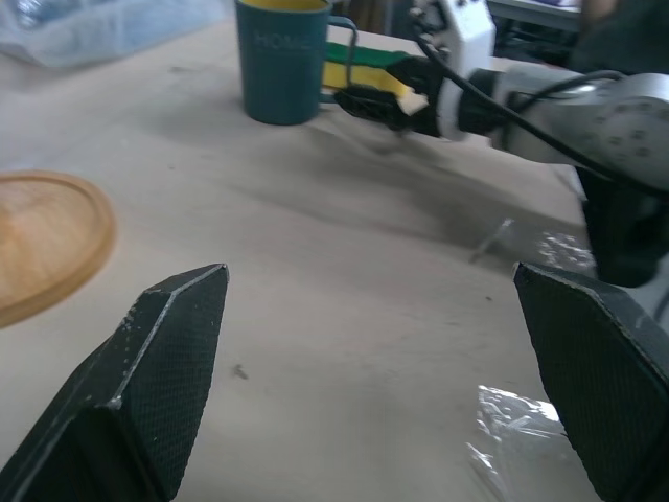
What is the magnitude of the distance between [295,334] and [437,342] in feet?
0.241

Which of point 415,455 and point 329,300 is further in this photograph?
point 329,300

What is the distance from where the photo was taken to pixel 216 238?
0.256 m

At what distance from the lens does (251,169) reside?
0.319 meters

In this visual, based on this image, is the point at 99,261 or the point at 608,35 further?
the point at 608,35

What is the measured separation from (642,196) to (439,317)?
0.140 m

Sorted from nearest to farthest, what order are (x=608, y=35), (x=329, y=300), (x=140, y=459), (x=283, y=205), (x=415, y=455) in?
(x=140, y=459)
(x=415, y=455)
(x=329, y=300)
(x=283, y=205)
(x=608, y=35)

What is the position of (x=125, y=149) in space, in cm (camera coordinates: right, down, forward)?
(-16.5, -8.2, 32.5)

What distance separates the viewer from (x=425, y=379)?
196 millimetres

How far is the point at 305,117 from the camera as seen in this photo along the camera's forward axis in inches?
15.09

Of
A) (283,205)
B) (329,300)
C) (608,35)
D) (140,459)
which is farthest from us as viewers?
(608,35)

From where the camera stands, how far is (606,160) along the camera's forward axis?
0.242m

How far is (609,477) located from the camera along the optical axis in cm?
6.2

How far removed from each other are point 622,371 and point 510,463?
12.9cm

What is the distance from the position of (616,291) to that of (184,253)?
22.2cm

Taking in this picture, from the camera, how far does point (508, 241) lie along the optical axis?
0.282 metres

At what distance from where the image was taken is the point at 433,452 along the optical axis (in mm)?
171

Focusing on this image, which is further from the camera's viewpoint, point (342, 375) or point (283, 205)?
point (283, 205)

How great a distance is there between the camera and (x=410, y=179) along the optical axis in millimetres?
330

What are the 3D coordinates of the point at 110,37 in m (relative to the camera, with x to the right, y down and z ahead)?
(-0.237, -0.228, 0.431)

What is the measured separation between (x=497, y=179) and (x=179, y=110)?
0.964ft

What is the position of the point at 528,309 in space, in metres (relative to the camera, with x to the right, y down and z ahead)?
(0.039, 0.011, 0.083)

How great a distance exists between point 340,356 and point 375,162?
0.636ft
